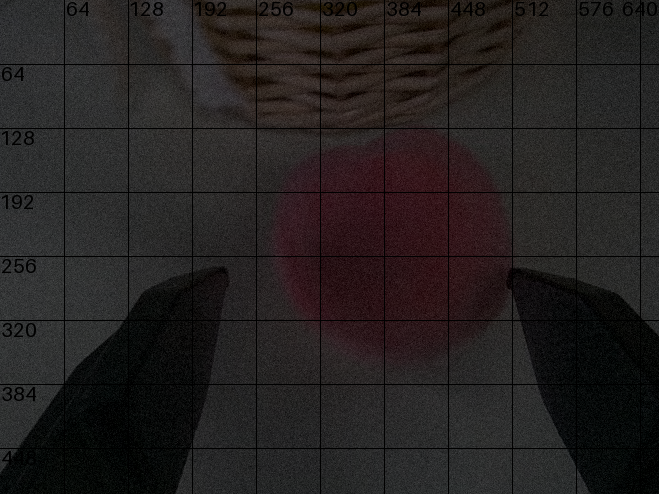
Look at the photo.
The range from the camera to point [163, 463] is 67 mm.
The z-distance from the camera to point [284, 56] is 154 mm.
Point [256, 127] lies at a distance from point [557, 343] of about 147 mm.
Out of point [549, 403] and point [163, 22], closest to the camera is point [549, 403].
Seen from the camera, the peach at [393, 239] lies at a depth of 98 mm.
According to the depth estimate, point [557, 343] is 82 mm from the camera.
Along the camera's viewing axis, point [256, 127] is 187 mm out.
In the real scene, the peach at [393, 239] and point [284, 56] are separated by 93 mm, point to point.
